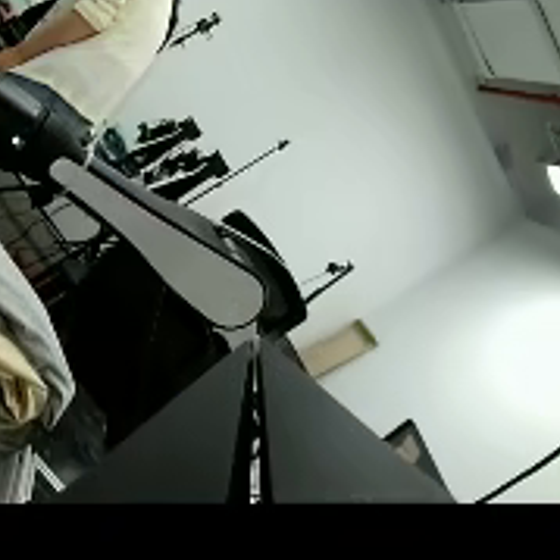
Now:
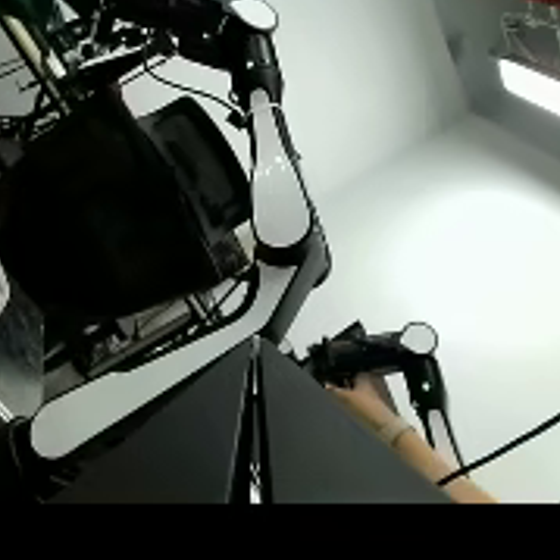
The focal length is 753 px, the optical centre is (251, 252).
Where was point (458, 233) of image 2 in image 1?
[520, 338]
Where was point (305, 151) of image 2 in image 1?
[360, 263]
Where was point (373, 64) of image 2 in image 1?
[423, 176]
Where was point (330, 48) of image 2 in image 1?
[379, 163]
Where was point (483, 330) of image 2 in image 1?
[554, 437]
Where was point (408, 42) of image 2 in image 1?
[455, 154]
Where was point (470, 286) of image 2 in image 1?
[537, 392]
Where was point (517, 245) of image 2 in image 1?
out of view
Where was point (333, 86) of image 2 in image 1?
[384, 199]
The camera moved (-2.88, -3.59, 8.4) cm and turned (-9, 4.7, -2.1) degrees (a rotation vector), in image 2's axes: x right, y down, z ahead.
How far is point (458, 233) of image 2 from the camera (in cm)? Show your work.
Same point in image 1: (520, 338)
Lens distortion: small
With the camera's turn undone = (520, 338) rotated by (9, -4.7, 2.1) degrees = (450, 227)
Shift in x = 450 - 458 = -8 px, too small to triangulate
Depth by eye ≈ 454.7 cm
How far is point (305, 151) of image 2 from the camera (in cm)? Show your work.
Same point in image 1: (360, 263)
Lens distortion: small
With the camera's turn undone = (360, 263) rotated by (9, -4.7, 2.1) degrees = (300, 147)
Shift in x = 300 - 305 = -5 px, too small to triangulate
Depth by eye ≈ 518.6 cm
